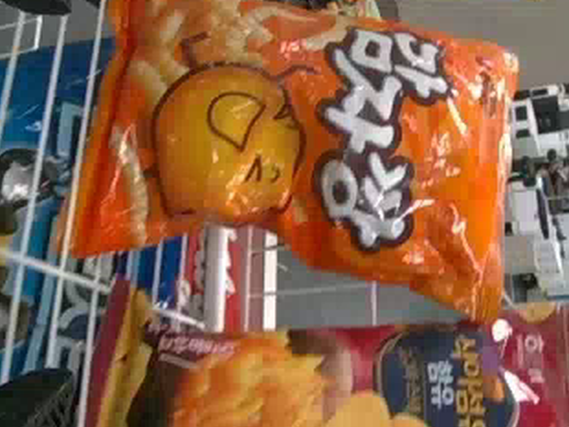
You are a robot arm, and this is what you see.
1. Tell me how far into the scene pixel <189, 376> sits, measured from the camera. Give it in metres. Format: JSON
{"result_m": 0.309}
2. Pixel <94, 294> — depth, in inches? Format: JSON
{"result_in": 15.5}
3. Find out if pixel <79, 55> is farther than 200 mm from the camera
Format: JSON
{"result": true}
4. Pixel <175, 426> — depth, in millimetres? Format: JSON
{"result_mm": 303}
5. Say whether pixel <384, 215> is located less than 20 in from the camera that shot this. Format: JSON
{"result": true}
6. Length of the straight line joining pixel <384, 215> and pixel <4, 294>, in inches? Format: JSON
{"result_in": 8.3}
